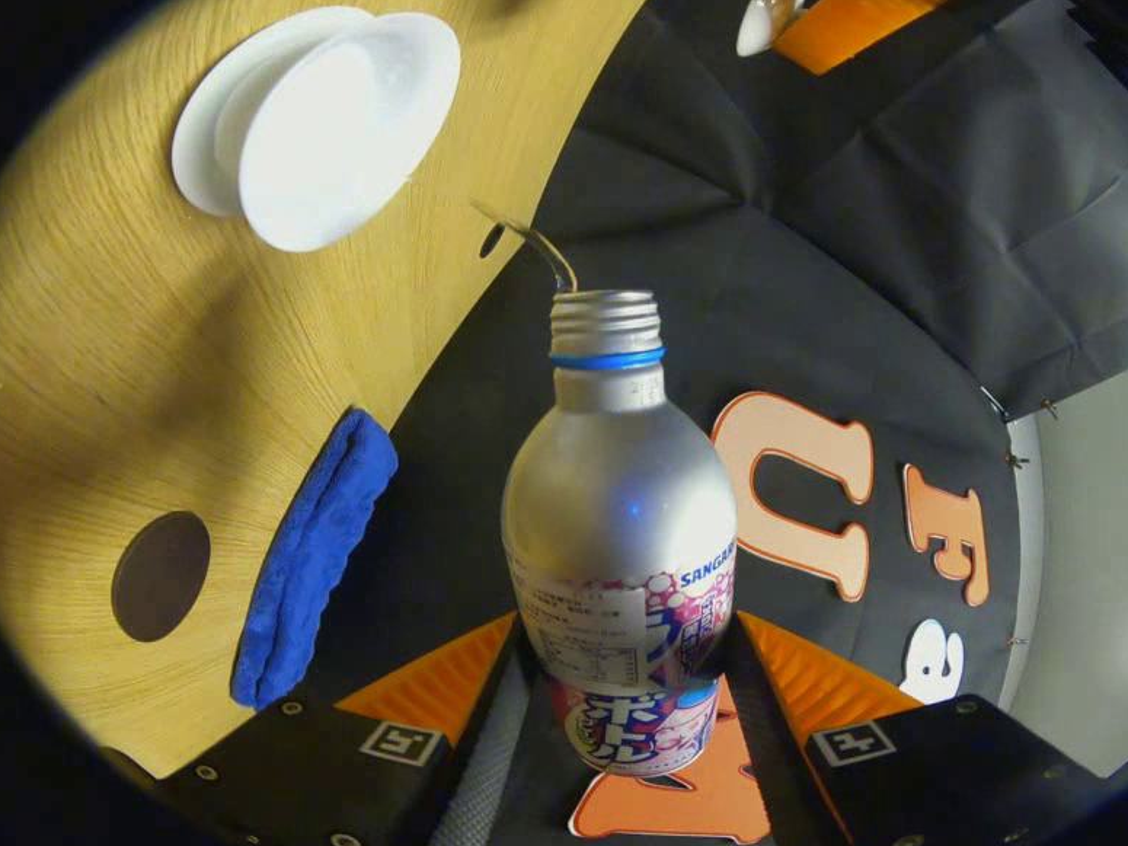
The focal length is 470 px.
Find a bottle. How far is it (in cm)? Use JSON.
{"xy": [617, 519], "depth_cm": 8.9}
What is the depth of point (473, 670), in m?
0.099
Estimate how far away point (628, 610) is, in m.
0.091
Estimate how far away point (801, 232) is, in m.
0.667
